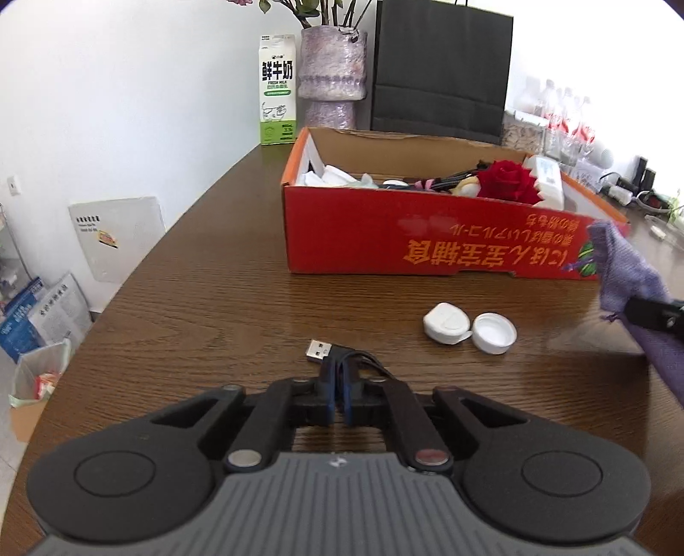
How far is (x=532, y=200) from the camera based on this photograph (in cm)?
22.9

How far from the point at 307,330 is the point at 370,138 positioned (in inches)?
11.67

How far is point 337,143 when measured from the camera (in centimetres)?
39.3

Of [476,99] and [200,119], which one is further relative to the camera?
[200,119]

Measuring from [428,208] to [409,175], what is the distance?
24.0 centimetres

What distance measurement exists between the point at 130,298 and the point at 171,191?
0.677 metres

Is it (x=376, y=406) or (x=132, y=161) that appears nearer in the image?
(x=376, y=406)

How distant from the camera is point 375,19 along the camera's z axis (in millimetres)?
480

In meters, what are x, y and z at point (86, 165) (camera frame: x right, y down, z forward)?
(-0.780, -0.372, 0.704)

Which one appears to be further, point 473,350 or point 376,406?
point 473,350

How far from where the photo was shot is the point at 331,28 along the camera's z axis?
426 mm

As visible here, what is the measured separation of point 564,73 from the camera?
49.5 cm

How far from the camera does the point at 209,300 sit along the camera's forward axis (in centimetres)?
22.3

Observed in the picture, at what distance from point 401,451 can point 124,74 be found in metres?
0.955

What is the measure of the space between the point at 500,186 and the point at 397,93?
0.389 metres

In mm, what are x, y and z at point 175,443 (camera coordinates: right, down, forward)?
(-36, 35, 58)

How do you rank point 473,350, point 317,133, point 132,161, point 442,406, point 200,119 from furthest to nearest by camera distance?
point 132,161 > point 200,119 > point 317,133 > point 473,350 > point 442,406

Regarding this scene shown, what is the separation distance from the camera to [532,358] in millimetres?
185

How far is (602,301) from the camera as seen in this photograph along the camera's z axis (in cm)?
16.6

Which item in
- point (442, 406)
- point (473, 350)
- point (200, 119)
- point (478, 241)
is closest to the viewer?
point (442, 406)

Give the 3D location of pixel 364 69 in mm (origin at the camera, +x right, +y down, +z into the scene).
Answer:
(46, -411, 507)

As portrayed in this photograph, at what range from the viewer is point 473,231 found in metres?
0.219

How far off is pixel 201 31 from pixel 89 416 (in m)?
0.775
